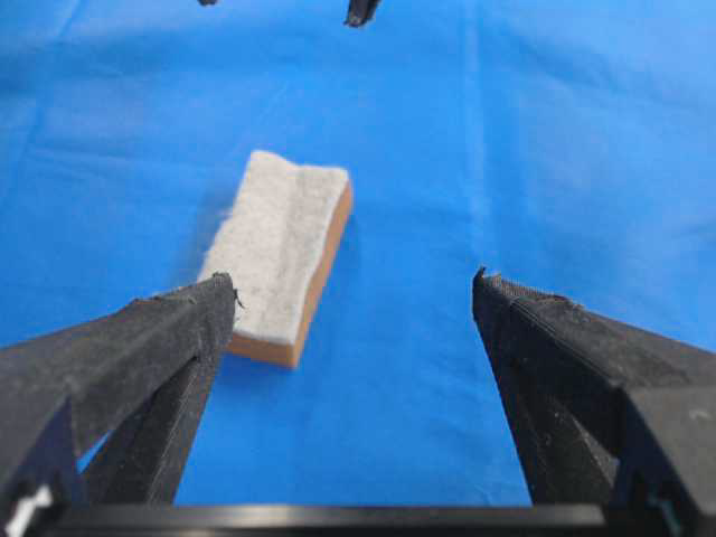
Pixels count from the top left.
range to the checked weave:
no checked weave visible
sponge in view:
true
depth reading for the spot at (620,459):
9.2 cm
